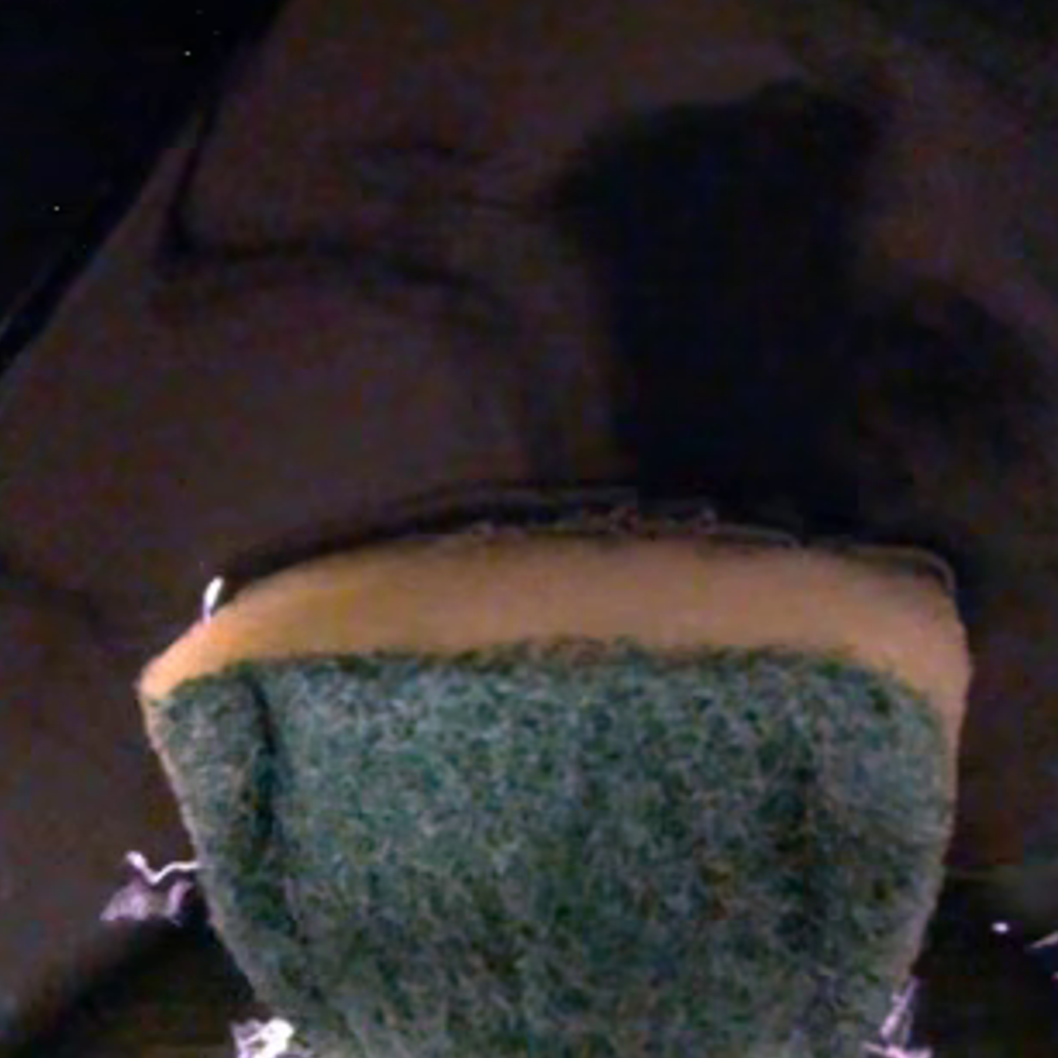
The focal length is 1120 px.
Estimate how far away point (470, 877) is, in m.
0.080
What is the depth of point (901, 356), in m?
0.088
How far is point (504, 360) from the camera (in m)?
0.086
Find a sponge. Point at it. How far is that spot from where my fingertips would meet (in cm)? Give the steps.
Where the fingertips would meet: at (571, 946), depth: about 9.5 cm
Sponge: at (563, 756), depth: about 7.7 cm
Ahead = object depth - fingertip depth = 7.7 - 9.5 = -1.8 cm
Right of the fingertips: about 0.0 cm
Down from the fingertips: about -2.0 cm
Straight-line distance = sqrt(ahead^2 + right^2 + down^2) = sqrt((-1.8)^2 + 0.0^2 + (-2.0)^2) = 2.7 cm
